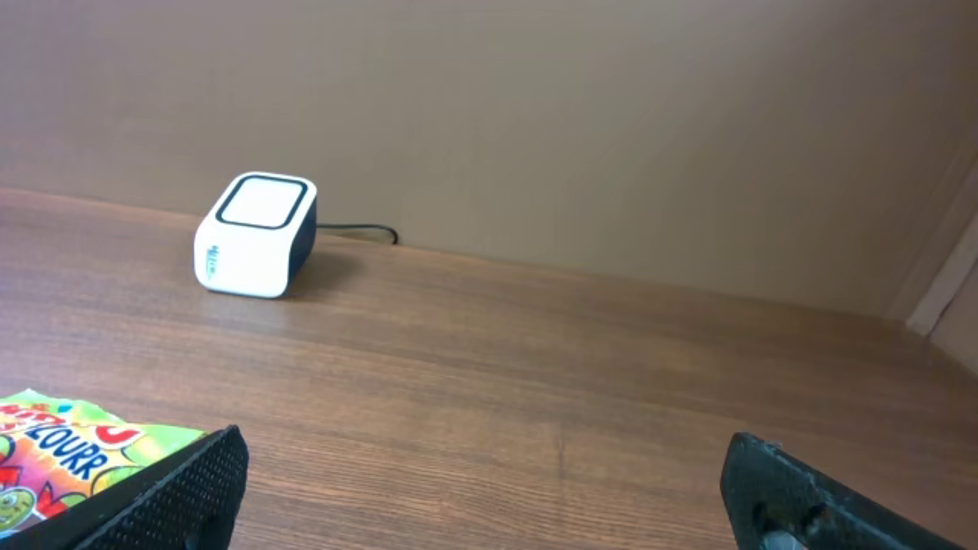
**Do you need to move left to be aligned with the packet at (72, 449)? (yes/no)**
yes

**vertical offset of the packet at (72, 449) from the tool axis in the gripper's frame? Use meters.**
down: 0.115 meters

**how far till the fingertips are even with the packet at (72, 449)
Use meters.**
about 0.117 meters

